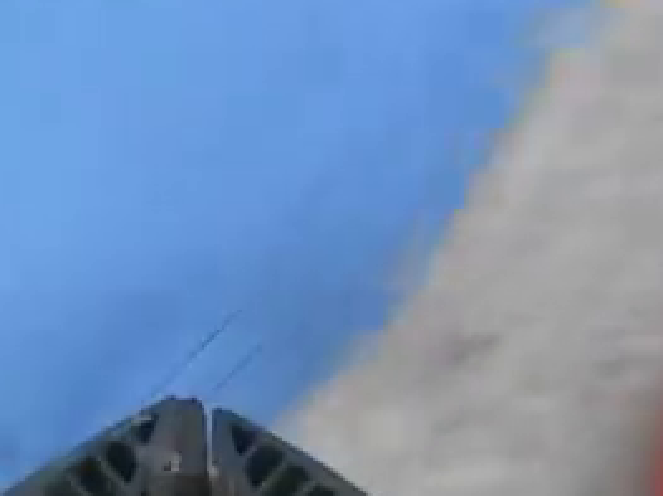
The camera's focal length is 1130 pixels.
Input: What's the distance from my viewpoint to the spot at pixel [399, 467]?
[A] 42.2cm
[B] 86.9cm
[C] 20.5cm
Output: C
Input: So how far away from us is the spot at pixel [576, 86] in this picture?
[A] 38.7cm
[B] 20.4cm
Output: B
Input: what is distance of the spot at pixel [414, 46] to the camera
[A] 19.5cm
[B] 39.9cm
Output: A
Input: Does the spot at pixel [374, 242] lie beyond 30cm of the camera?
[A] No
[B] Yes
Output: A
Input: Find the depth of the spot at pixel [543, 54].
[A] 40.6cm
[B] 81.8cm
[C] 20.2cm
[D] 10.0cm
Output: C
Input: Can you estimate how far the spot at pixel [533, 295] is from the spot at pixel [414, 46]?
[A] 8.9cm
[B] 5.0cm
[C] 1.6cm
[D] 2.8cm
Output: B
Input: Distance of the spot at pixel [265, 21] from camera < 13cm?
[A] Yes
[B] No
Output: B
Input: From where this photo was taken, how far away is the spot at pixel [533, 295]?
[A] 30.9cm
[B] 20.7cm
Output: B
